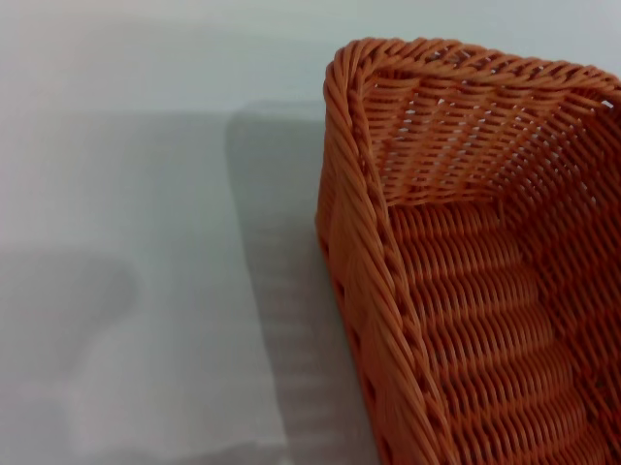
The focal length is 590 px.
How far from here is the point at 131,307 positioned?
0.879 feet

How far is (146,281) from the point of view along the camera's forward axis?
0.276 meters

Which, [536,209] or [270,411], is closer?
[270,411]

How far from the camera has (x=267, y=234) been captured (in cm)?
31.4

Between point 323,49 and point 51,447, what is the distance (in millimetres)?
283

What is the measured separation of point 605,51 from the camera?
0.548 metres

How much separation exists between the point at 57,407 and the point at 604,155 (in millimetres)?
301

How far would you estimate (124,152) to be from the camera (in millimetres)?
300

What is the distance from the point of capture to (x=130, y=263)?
277 millimetres

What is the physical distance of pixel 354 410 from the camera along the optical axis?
0.292m

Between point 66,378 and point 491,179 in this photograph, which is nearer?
point 66,378

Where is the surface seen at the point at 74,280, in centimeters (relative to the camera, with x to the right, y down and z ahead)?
(-10.2, 2.0, 26.3)

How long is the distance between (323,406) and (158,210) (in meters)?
0.125

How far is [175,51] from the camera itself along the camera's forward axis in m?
0.341

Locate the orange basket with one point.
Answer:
(456, 262)

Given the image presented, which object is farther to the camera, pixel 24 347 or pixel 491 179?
pixel 491 179

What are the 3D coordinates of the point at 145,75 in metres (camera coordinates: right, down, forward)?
(-0.087, -0.088, 0.325)

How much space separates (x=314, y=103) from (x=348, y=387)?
0.177 m
